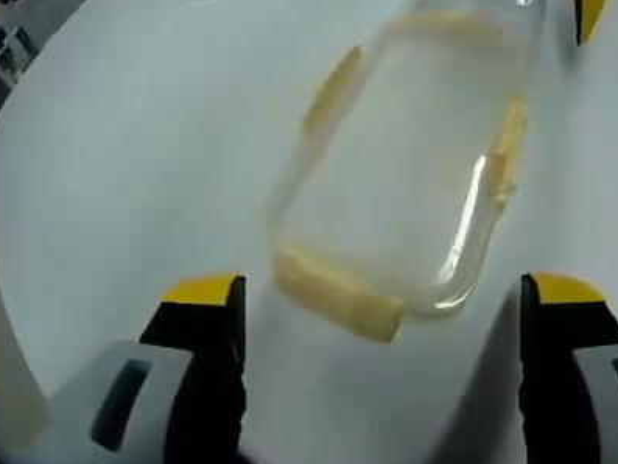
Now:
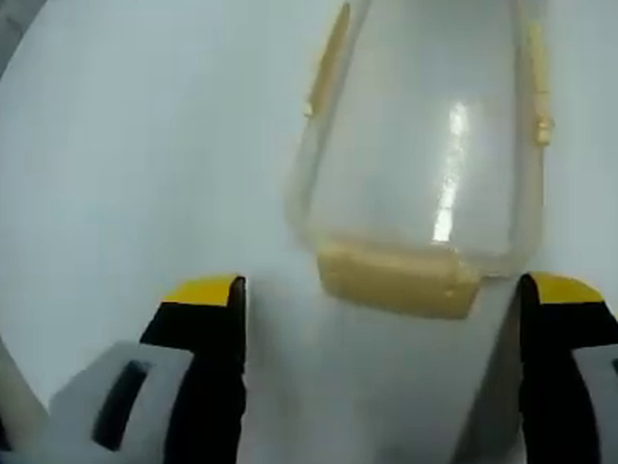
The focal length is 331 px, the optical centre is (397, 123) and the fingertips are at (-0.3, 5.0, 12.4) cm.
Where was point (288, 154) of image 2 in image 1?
[274, 173]
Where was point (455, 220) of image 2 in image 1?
[408, 256]
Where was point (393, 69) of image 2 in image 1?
[391, 114]
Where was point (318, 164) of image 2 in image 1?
[298, 186]
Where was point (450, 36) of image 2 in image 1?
[451, 93]
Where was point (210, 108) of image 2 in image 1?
[226, 116]
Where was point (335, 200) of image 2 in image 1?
[306, 219]
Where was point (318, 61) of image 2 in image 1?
[316, 93]
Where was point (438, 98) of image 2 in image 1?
[425, 150]
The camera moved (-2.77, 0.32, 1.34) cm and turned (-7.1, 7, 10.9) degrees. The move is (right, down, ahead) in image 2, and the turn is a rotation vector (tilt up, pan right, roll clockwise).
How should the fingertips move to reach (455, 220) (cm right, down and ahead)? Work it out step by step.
Same point in image 1: (408, 256)
Lens distortion: small
Without the rotation = (408, 256) rotated by (7.1, -7, -10.9) degrees = (388, 210)
Disparity in x = 388 - 455 = -67 px
Pixels from centre = 388 - 397 = -9 px
Depth = (focal length * move right - pixels from centre * move ahead) / disparity = (331 * (-2.77) - (-9) * 1.34) / (-67) = (-916.87 - (-12.06)) / (-67) = -904.81 / (-67) = 13.5 cm
Right of the camera ≈ 2.5 cm
Down from the camera ≈ 4.1 cm
Offset = (right, down, depth) - fingertips = (2.5, 4.1, 13.5) - (-0.3, 5.0, 12.4) = (2.8, -0.9, 1.1) cm
If I closed now, would that point be between the fingertips? maybe
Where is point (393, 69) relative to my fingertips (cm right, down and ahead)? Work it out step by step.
Same point in image 1: (391, 114)
Lens distortion: small
Without the rotation = (391, 114) rotated by (7.1, -7, -10.9) degrees = (345, 78)
Disparity in x = 345 - 393 = -48 px
Pixels from centre = 345 - 397 = -52 px
Depth = (focal length * move right - pixels from centre * move ahead) / disparity = (331 * (-2.77) - (-52) * 1.34) / (-48) = (-916.87 - (-69.68)) / (-48) = -847.19 / (-48) = 17.6 cm
Right of the camera = (x - centre x) * depth / focal length = (393 - 397) * 17.6 / 331 = -0.2 cm
Down from the camera = (y - centre y) * depth / focal length = (69 - 123) * 17.6 / 331 = -2.9 cm
Offset = (right, down, depth) - fingertips = (-0.2, -2.9, 17.6) - (-0.3, 5.0, 12.4) = (0.1, -7.9, 5.2) cm
If I closed now, would that point be between the fingertips? no
